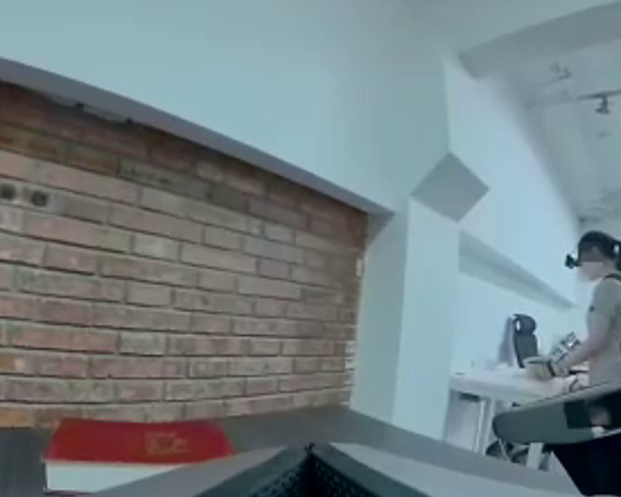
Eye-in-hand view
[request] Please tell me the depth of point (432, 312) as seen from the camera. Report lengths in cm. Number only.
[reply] 131
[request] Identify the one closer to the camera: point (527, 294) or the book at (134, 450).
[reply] book at (134, 450)
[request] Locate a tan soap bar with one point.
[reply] no tan soap bar in this image
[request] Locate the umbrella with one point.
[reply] no umbrella visible
